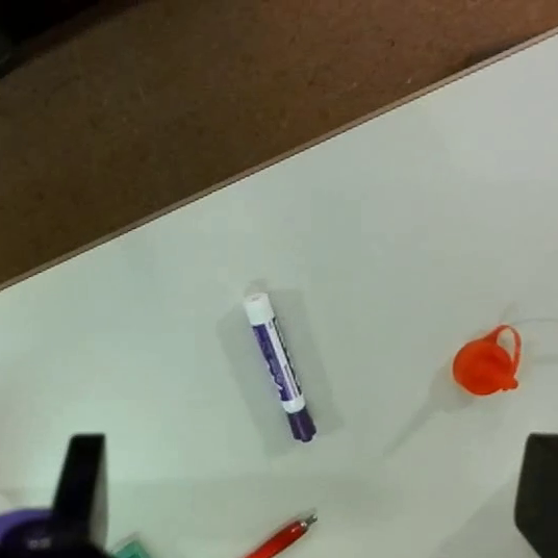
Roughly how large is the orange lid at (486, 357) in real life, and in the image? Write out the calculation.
Actual size: about 4.6 cm
Opposite edges: (486, 334), (486, 395)
Apparent size = 395 - 334 = 61 px
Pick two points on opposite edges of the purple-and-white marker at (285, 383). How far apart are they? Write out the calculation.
Actual size: about 12.3 cm
Opposite edges: (253, 293), (306, 441)
Apparent size = sqrt((306 - 253)^2 + (441 - 293)^2) = 157 px
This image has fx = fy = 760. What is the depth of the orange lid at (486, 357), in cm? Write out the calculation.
Depth = focal length * actual size / apparent size = 760 * 4.6 / 61 = 57.3 cm
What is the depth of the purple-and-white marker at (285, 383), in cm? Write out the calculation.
Depth = focal length * actual size / apparent size = 760 * 12.3 / 157 = 59.5 cm
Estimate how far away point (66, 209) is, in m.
1.241
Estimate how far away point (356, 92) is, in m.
1.232
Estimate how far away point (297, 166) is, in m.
0.537
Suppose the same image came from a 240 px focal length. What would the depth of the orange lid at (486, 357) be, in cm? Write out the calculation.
Depth = focal length * actual size / apparent size = 240 * 4.6 / 61 = 18.1 cm
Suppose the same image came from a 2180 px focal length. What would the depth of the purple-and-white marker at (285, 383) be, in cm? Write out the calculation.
Depth = focal length * actual size / apparent size = 2180 * 12.3 / 157 = 170.8 cm
